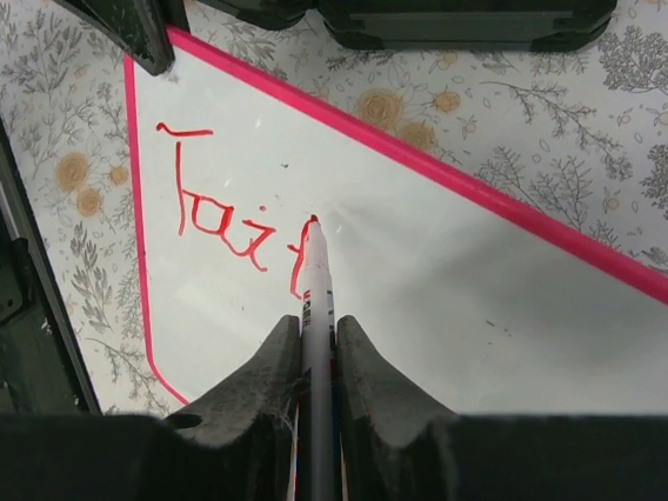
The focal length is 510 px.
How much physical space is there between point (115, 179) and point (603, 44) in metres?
0.429

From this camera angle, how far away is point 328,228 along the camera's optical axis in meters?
0.210

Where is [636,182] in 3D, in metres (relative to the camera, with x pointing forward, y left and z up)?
(0.366, -0.215, 0.048)

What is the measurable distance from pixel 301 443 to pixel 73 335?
438 mm

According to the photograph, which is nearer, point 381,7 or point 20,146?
point 381,7

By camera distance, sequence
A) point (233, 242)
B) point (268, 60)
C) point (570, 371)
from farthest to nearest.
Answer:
point (268, 60), point (233, 242), point (570, 371)

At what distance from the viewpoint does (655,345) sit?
15.5cm

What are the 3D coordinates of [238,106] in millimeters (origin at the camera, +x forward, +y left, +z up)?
(209, 39, 59)

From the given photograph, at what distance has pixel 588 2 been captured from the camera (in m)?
0.348

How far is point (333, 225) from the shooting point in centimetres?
20.8

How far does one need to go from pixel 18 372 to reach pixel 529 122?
0.496m

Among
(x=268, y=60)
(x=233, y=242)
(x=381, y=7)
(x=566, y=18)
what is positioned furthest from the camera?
(x=268, y=60)

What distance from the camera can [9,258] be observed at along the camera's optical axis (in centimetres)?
48.1

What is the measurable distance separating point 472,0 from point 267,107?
242mm

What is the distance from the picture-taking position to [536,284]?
168 mm

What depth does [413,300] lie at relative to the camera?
0.204 metres

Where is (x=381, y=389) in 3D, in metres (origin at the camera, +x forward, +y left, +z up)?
(0.089, -0.008, -0.025)

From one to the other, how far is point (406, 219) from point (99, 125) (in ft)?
1.367

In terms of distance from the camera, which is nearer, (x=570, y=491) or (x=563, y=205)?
(x=570, y=491)

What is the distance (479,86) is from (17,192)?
463 millimetres

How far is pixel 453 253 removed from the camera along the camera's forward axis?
7.14 inches

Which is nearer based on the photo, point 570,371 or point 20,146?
point 570,371

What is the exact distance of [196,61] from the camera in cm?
21.0
